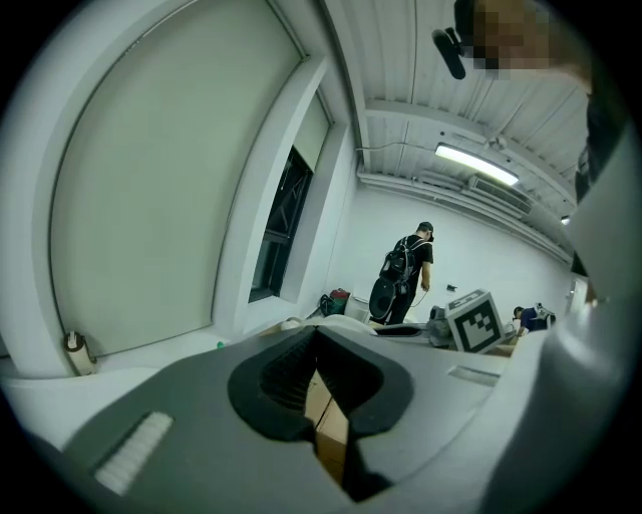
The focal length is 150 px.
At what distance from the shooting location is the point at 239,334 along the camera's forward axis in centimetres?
81.3

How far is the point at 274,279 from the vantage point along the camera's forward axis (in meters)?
1.652

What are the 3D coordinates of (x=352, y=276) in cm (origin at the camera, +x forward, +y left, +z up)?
(285.0, -62.9, -39.9)

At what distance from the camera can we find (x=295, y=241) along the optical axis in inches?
62.93

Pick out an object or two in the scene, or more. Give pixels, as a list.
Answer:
- backpack (405, 268)

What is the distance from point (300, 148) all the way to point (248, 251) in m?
1.067

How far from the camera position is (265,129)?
28.68 inches

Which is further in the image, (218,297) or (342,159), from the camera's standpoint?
(342,159)

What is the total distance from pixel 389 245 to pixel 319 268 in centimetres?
153.1

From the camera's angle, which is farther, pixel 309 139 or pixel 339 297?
pixel 339 297

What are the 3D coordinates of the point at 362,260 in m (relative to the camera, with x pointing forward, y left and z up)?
(2.808, -0.812, -0.088)

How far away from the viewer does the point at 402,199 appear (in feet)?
8.609

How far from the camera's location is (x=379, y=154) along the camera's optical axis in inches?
87.01

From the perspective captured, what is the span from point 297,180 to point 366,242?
70.11 inches

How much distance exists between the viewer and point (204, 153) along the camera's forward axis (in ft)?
1.660

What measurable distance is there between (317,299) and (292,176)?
181.6 cm

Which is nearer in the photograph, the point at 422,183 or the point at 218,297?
the point at 218,297

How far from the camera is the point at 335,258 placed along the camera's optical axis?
2610mm
